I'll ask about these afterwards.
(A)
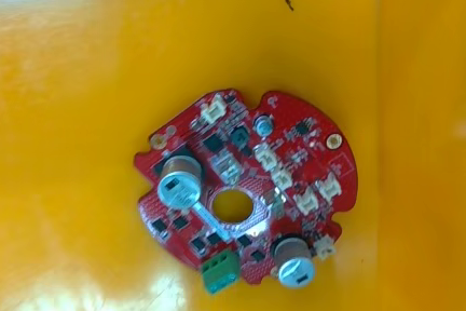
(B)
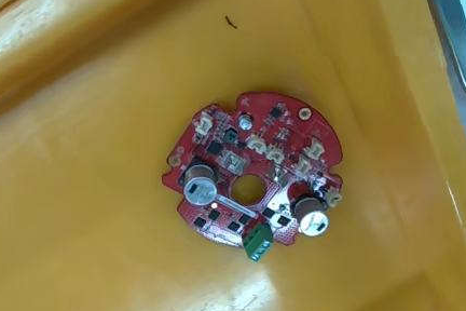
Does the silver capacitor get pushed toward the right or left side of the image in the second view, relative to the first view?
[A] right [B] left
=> B
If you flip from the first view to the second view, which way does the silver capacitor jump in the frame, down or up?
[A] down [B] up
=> B
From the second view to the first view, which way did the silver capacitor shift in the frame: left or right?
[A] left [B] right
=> B
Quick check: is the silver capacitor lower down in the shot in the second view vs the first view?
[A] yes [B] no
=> B
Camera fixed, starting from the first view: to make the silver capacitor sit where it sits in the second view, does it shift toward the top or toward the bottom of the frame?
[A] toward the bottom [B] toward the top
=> B
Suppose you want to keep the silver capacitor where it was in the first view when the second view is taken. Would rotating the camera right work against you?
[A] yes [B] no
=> A
